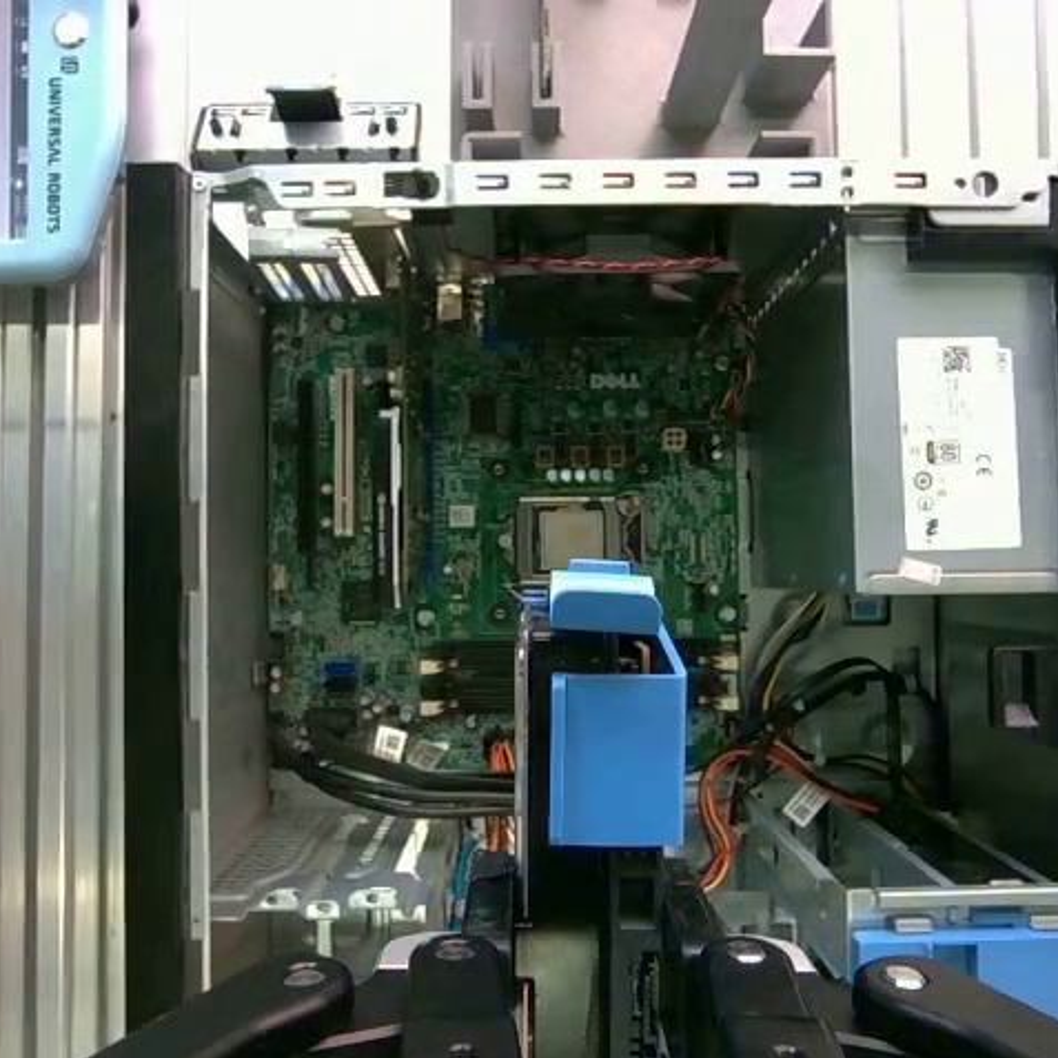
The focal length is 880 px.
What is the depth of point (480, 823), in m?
0.400
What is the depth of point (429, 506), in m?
0.440
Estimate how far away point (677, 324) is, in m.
0.390
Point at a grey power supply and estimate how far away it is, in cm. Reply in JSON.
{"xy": [932, 431], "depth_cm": 31.9}
